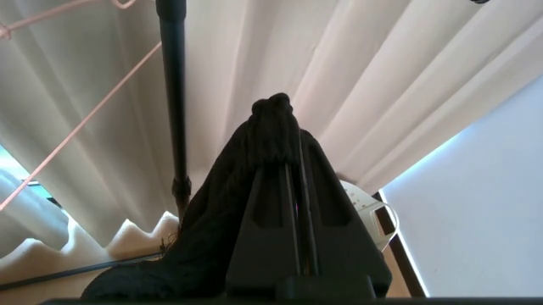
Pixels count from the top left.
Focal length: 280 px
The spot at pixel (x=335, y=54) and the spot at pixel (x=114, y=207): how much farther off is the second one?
40.9 cm

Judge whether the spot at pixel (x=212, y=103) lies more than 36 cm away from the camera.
yes

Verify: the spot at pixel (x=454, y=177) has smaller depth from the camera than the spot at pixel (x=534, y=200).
no

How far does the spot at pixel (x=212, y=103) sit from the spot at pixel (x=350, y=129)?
43.6 cm

